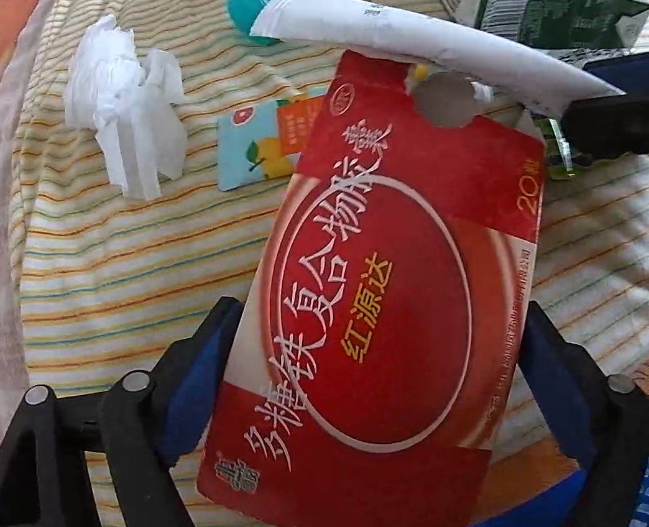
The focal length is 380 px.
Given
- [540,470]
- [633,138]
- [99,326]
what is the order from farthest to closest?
[99,326], [540,470], [633,138]

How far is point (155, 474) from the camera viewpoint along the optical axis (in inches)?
2.15

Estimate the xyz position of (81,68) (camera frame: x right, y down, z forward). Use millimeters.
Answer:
(-106, -75, 122)

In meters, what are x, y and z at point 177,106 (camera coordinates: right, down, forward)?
(-0.067, -0.066, 0.150)

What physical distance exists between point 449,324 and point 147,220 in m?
0.112

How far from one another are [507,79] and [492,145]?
0.068ft

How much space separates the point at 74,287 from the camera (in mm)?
129

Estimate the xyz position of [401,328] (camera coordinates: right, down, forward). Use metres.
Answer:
(0.019, 0.016, 0.094)

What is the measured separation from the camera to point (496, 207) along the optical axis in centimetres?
9.8

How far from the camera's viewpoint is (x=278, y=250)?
0.101 metres

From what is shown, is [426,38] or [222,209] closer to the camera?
[426,38]

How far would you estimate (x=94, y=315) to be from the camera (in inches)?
4.97

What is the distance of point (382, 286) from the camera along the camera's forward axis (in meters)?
0.096

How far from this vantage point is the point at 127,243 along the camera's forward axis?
0.436 feet

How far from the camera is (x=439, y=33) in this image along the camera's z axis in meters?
0.090

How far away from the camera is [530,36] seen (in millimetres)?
137

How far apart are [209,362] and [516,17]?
176 millimetres

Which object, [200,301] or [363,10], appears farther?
[200,301]

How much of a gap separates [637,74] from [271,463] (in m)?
0.167

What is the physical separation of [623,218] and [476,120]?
0.082 metres

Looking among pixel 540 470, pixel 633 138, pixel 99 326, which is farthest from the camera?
pixel 99 326

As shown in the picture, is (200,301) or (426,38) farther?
(200,301)

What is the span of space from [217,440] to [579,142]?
13.8 cm
